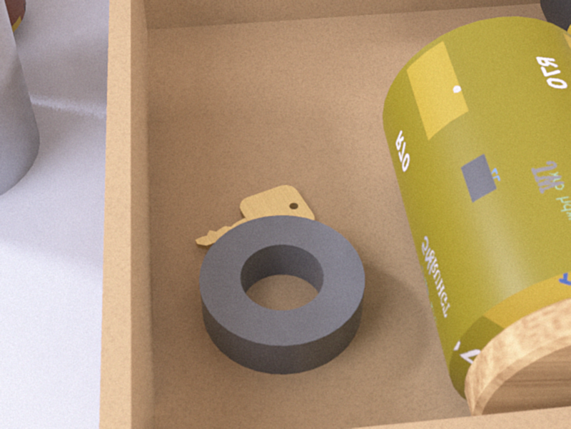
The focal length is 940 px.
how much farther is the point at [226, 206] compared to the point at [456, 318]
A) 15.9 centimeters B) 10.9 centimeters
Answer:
B)
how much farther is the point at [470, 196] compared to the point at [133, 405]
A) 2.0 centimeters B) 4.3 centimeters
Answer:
B)
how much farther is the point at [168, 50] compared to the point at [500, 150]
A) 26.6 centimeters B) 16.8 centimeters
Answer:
B)
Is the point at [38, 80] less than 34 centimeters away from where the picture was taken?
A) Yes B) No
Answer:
B)
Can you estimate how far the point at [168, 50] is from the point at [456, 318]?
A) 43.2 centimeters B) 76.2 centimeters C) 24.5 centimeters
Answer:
C)
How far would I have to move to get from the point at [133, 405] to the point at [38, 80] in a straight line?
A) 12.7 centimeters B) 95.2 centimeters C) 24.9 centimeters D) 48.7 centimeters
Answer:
C)
